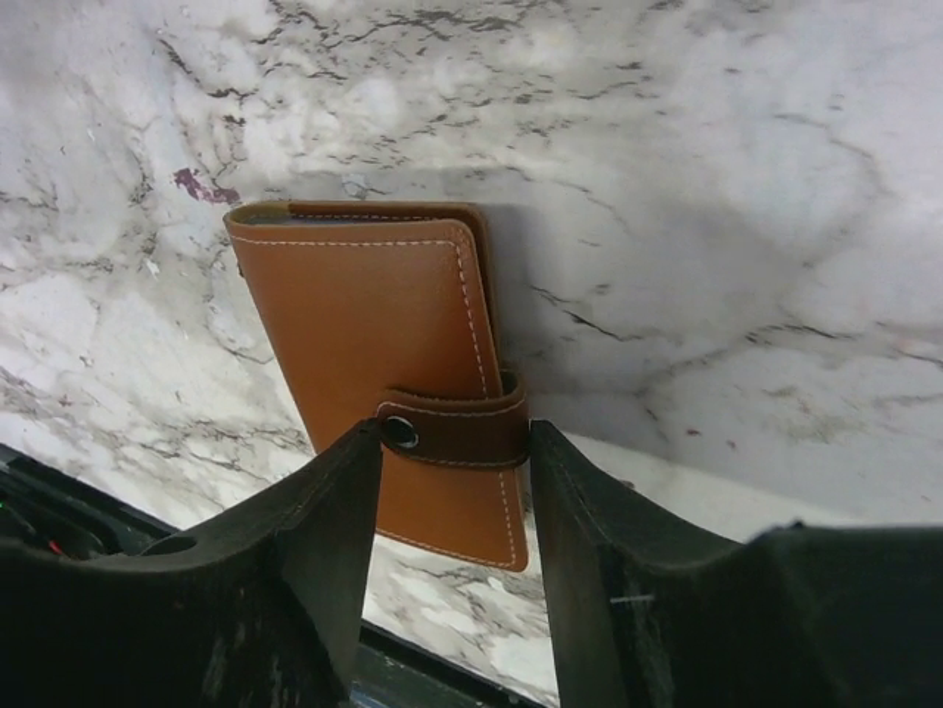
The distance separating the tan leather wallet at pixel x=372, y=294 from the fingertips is 4 centimeters.
